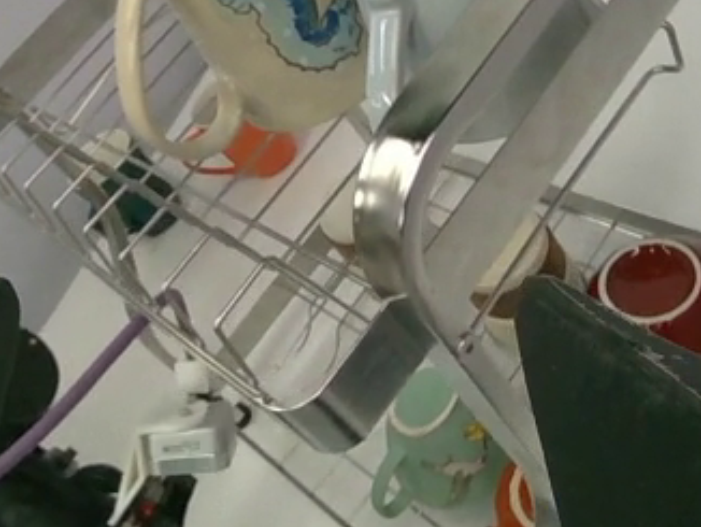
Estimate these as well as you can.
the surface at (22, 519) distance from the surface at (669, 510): 408 millimeters.
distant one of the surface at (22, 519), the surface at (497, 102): The surface at (22, 519).
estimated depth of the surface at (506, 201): 265 millimeters.
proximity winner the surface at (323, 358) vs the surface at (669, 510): The surface at (669, 510).
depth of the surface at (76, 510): 444 millimeters.
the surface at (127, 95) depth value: 320 millimeters.
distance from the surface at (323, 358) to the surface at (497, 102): 491 millimeters.
